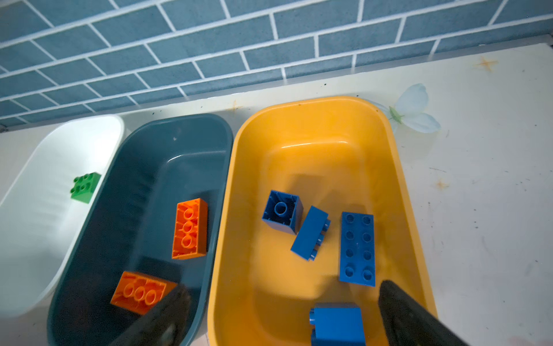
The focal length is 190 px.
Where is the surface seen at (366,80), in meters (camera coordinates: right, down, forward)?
(0.134, -0.146, 0.305)

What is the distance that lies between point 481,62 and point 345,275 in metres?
0.343

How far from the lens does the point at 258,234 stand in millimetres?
235

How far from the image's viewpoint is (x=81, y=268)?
0.682 feet

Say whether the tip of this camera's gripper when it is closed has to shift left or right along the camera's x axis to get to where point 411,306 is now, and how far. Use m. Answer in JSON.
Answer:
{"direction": "right", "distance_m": 0.051}

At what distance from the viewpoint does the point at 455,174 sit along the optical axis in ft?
0.734

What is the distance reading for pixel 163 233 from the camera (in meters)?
0.265

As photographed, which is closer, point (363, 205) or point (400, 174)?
point (400, 174)

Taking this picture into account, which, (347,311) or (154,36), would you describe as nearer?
(347,311)

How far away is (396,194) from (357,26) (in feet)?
0.848

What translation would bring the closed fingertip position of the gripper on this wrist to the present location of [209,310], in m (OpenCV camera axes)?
(-0.056, 0.047, 0.061)

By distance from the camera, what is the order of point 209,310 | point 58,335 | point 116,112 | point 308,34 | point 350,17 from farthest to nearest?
point 116,112, point 308,34, point 350,17, point 58,335, point 209,310

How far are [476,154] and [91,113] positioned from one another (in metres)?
0.735

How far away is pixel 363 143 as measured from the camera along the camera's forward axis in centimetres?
24.2

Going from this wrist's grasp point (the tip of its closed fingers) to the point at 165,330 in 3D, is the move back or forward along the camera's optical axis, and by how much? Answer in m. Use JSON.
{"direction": "back", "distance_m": 0.019}

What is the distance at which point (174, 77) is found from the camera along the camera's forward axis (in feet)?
1.245

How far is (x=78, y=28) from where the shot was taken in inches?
12.08

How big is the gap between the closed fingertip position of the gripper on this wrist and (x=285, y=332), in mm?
132

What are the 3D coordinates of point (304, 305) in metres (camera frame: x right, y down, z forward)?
(0.023, 0.119, 0.198)

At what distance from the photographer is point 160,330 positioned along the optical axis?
7.2 cm

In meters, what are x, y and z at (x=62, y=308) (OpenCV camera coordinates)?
(-0.214, 0.116, 0.189)

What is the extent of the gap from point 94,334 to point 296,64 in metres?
0.430

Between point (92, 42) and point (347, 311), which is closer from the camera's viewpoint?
point (347, 311)

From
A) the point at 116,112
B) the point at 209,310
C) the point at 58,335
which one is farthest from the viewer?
the point at 116,112

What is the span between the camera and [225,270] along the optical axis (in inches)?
6.90

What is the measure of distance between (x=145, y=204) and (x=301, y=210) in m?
0.227

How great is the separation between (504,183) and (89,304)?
465mm
